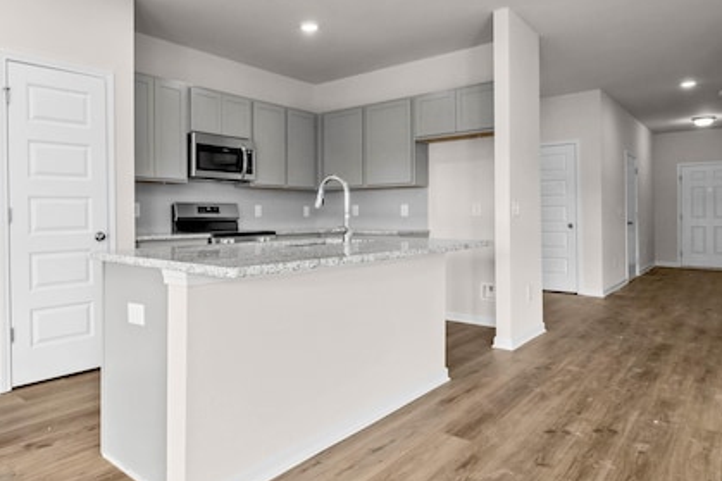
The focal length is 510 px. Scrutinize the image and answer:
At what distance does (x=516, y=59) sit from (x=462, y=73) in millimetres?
929

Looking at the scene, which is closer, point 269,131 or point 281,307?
point 281,307

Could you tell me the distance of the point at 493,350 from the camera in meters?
4.23

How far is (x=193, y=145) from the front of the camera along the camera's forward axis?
446 cm

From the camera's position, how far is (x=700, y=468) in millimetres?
2420

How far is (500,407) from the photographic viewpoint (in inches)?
120

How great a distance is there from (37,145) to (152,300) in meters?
1.80

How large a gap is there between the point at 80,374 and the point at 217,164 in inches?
85.5

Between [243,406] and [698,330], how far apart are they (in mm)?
4674

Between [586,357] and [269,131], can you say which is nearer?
[586,357]

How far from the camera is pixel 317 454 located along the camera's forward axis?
239 cm

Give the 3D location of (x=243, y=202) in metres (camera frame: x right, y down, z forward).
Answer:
(-1.28, -0.42, 5.43)

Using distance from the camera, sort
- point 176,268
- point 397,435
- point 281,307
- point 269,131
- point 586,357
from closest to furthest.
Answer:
point 176,268 < point 281,307 < point 397,435 < point 586,357 < point 269,131

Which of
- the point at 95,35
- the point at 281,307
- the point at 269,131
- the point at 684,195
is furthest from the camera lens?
the point at 684,195

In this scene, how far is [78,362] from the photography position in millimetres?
3304

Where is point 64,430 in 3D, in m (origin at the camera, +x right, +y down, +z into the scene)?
(-1.49, 0.95, 2.52)

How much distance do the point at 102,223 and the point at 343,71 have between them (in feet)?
11.0

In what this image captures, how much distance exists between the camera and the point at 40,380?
3.11 metres

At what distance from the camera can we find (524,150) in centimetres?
451

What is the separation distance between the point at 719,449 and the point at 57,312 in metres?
3.68

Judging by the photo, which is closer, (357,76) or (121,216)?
(121,216)

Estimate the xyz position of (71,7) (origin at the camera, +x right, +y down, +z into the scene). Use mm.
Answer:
(-1909, -1531, 3126)

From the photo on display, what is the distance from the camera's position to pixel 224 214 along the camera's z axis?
203 inches
